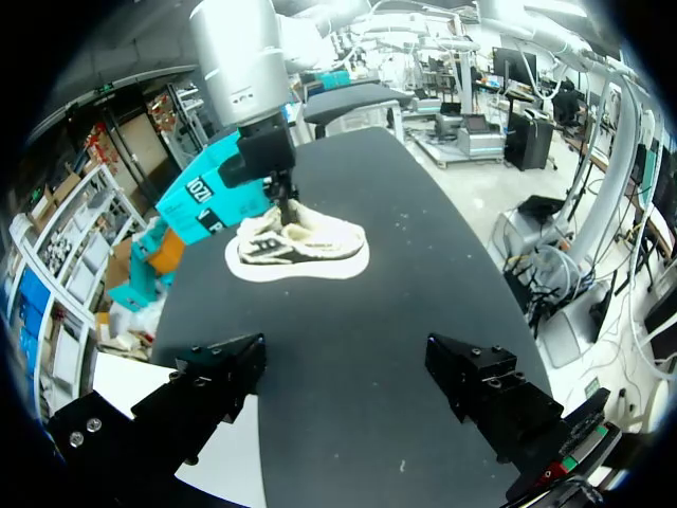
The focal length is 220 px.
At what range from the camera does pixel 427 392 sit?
21.0 cm

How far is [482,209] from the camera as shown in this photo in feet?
4.404

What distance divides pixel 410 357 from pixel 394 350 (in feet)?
0.074

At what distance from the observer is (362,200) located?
450 millimetres

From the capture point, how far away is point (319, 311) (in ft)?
1.020

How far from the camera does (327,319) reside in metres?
0.301

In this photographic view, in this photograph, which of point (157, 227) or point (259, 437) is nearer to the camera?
point (259, 437)

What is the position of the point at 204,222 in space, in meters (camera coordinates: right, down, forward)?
(-0.359, -0.096, 0.486)

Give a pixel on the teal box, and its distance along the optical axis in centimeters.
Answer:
(201, 196), 43.1 centimeters

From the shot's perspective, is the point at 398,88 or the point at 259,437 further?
the point at 398,88

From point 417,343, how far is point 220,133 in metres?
1.914

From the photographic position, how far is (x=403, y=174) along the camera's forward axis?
48.4cm

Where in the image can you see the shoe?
[302,240]

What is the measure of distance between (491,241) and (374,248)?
3.375ft

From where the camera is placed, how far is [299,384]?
24.9 cm

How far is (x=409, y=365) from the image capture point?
0.776 ft

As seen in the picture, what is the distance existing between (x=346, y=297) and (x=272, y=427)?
0.210 meters

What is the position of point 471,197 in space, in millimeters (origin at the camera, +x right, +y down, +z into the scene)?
(943, -470, 1438)

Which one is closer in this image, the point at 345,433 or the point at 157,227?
the point at 345,433
